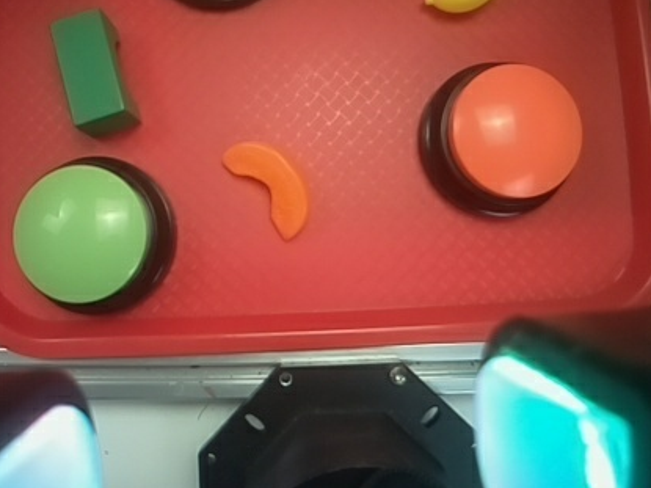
<question>Calculate the distance from the segment at (272,185) to the point at (338,345). Reply in plain English.</question>
<answer>95 millimetres</answer>
<question>What's the camera's distance to the orange button at (509,135)? Reply in plain English.</question>
<answer>Roughly 267 millimetres from the viewpoint.</answer>
<question>Where along the depth axis is the segment at (272,185), counting from the camera? Reply in plain English.</question>
<answer>Depth: 287 millimetres.</answer>
<question>Camera distance of the point at (416,383)? Reply in plain English.</question>
<answer>Roughly 280 millimetres.</answer>
